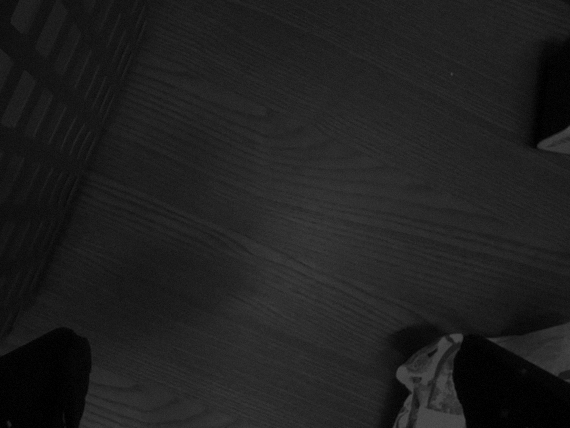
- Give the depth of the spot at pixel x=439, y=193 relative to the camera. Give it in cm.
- 40.6 centimetres
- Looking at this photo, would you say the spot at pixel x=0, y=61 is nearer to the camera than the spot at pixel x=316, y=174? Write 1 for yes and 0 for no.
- 1
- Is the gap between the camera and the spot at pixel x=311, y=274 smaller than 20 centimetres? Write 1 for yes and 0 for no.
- 0
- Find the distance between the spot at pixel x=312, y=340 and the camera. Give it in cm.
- 37.7 centimetres
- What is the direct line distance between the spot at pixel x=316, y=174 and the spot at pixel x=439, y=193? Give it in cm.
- 13.3 centimetres
